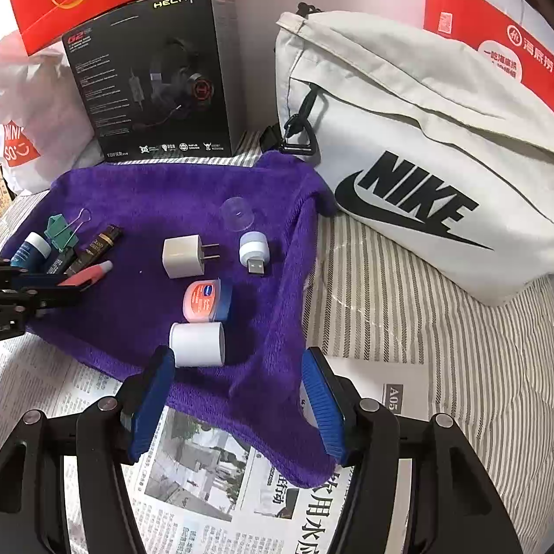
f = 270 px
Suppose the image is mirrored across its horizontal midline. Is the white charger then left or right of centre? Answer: Left
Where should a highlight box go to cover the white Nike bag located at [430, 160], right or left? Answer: Right
